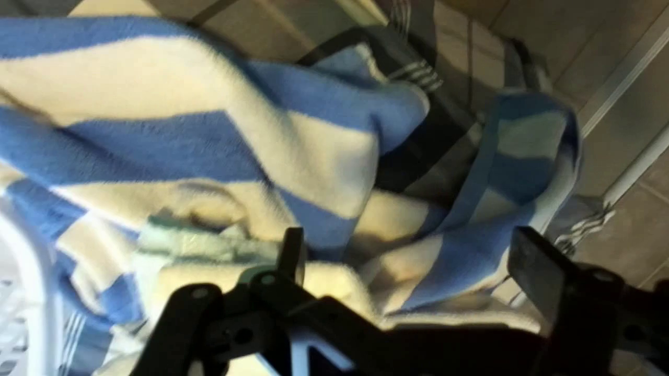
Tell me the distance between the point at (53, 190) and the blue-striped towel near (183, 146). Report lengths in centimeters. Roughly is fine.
It's about 12 cm.
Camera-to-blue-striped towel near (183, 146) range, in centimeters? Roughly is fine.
Maybe 34 cm.
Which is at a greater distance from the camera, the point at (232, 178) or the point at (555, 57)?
I think the point at (555, 57).
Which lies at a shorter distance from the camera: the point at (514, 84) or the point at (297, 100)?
That's the point at (297, 100).
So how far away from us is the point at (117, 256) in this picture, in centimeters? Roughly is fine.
The depth is 36 cm.
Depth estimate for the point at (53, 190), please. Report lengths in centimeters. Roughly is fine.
The depth is 34 cm.
